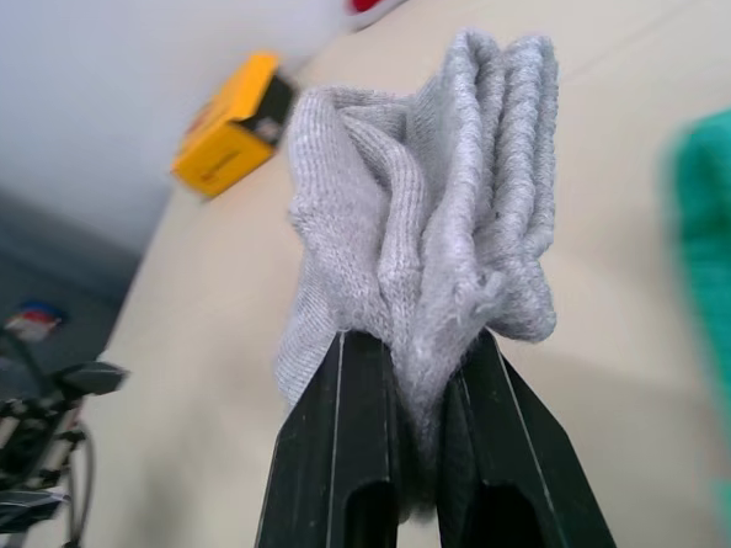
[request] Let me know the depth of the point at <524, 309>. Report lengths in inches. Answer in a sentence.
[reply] The camera's distance to the point at <524, 309> comes out to 3.0 inches.
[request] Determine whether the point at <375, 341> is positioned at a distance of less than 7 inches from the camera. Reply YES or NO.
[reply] YES.
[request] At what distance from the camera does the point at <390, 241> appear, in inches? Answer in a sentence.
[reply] The camera's distance to the point at <390, 241> comes out to 3.1 inches.
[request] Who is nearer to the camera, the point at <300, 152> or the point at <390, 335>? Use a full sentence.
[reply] Between the point at <300, 152> and the point at <390, 335>, the one more in the foreground is the point at <390, 335>.
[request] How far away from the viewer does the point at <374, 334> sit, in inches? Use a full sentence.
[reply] The z-distance from the camera to the point at <374, 334> is 2.9 inches.
